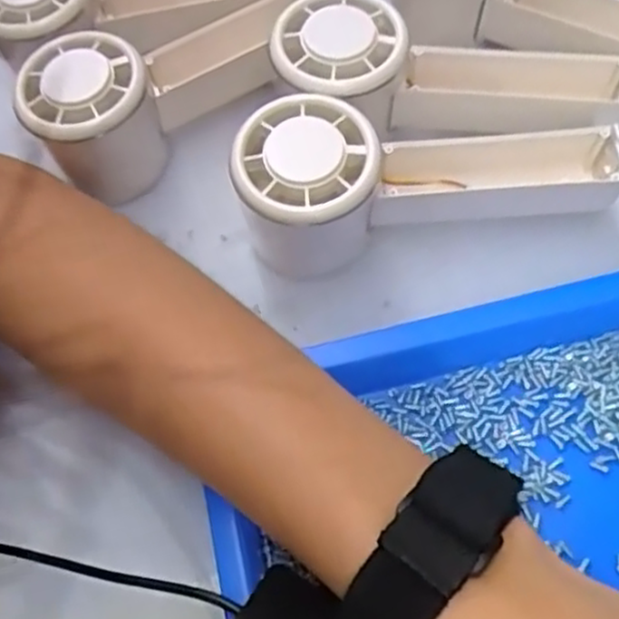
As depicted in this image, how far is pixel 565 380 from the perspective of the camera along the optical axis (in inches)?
11.54

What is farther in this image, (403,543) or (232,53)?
(232,53)

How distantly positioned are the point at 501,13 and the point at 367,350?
0.561 ft

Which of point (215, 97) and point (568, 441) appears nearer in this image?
point (568, 441)

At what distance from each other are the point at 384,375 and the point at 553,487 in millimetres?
72

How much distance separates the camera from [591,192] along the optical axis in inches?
12.00

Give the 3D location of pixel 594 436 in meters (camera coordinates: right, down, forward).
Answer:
(0.106, 0.047, 0.284)

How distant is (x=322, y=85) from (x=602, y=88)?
0.412 ft

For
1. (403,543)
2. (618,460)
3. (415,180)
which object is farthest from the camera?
(415,180)

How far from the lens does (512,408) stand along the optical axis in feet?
0.955

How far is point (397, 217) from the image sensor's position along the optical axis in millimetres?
311

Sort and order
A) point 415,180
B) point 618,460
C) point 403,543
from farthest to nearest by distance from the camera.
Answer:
1. point 415,180
2. point 618,460
3. point 403,543

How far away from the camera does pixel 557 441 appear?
0.285 metres

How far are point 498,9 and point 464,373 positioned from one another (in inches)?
6.53

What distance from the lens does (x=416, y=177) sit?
1.017ft

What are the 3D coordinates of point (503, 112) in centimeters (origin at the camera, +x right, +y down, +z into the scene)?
(8.5, -8.7, 32.4)

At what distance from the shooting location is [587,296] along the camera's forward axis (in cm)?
28.5

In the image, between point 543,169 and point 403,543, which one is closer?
point 403,543

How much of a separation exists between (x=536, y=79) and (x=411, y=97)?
0.057 meters

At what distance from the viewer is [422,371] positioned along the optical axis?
0.965 ft

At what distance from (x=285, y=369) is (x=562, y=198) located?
147 millimetres

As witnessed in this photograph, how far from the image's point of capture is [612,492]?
278mm

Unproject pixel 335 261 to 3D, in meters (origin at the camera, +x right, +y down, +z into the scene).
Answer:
(0.011, -0.021, 0.319)
